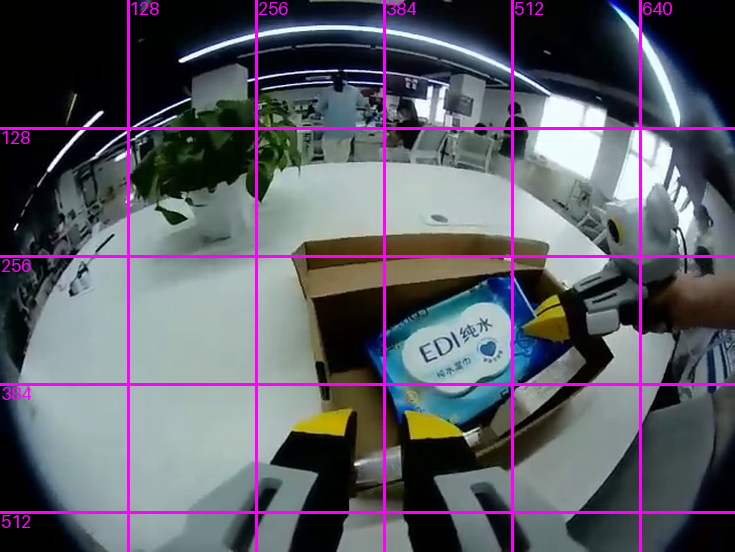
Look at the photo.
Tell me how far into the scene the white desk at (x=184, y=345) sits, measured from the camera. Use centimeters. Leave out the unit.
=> 24.2
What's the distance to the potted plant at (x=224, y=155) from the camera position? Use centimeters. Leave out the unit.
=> 28.6
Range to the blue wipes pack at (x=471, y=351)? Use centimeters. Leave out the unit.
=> 20.3
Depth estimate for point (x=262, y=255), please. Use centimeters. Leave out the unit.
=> 38.7
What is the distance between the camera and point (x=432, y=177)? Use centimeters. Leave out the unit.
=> 81.4
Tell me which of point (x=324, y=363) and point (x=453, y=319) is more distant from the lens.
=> point (x=453, y=319)
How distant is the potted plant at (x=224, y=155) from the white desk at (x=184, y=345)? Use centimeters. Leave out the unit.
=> 30.2
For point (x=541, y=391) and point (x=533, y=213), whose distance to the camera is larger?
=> point (x=533, y=213)
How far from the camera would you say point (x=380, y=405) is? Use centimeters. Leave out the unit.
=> 22.2
